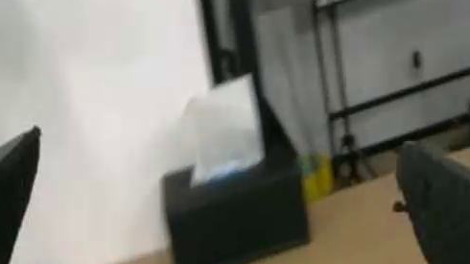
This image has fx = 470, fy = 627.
From the white tissue at (224,121) to the black tissue box at (244,217) it is 10.7 cm.
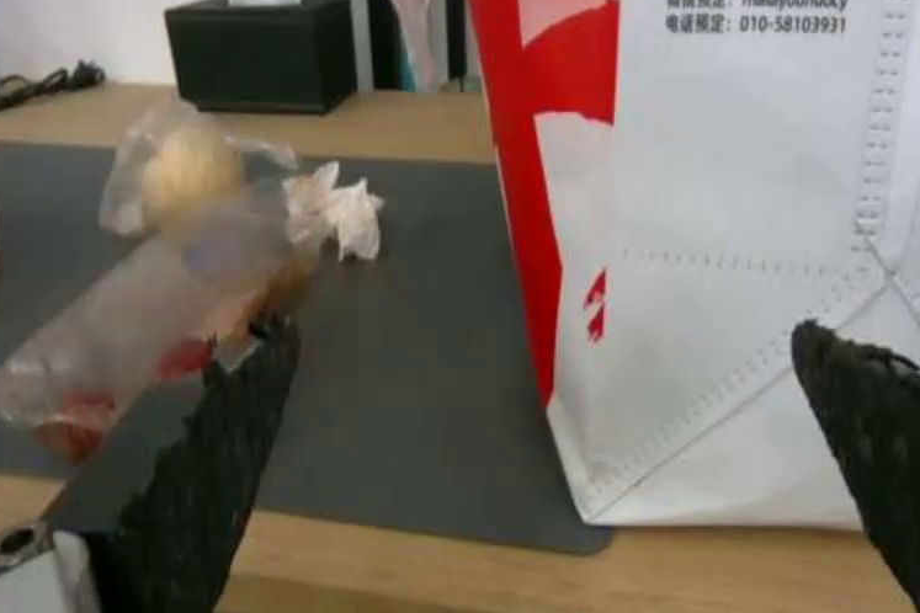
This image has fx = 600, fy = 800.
From the bag at (777,108) to the black tissue box at (269,59) it is 69.8 cm.
